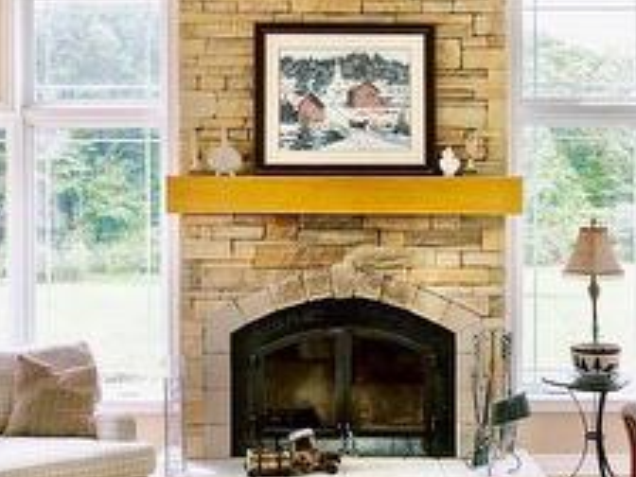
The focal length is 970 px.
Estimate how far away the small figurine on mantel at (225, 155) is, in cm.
497.3
